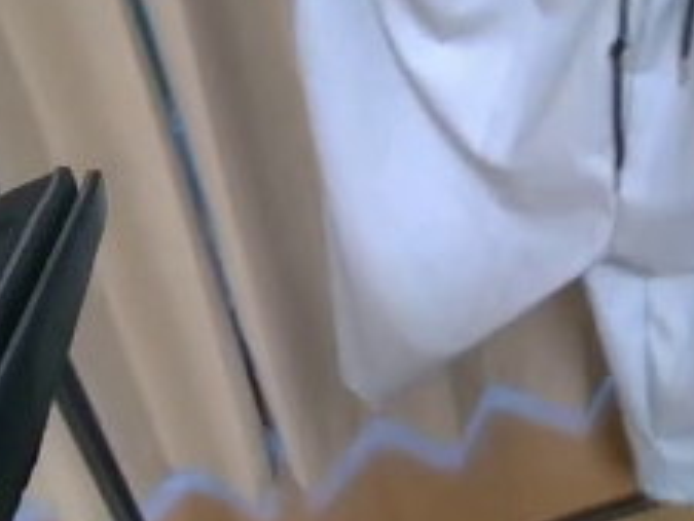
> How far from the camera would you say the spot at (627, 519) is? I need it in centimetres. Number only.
119.5
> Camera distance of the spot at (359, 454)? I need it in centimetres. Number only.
130.1
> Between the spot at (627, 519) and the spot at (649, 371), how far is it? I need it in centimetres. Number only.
46.3
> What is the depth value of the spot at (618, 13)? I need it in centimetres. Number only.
56.0
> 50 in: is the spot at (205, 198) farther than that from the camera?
no
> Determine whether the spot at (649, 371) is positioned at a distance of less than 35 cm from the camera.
no
